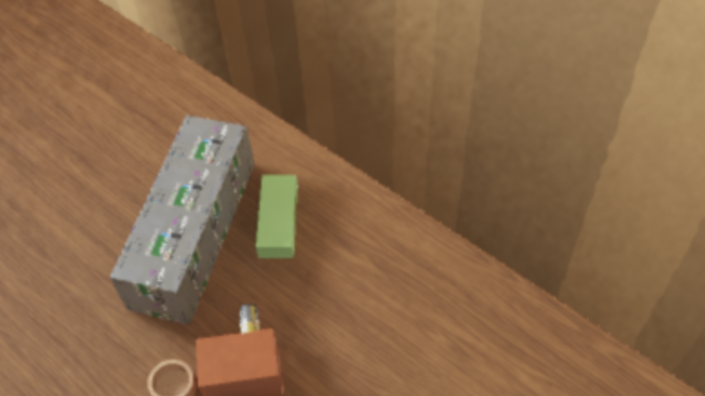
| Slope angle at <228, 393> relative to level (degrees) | 90 |
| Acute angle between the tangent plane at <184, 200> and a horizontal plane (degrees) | 0 |
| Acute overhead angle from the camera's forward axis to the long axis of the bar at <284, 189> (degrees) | 3 |
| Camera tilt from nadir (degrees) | 35 |
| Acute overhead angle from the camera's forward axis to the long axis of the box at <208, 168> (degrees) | 17 |
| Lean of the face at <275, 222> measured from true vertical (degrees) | 90 |
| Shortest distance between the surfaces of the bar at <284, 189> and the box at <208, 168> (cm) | 1.8 |
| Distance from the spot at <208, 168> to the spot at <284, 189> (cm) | 7.6 |
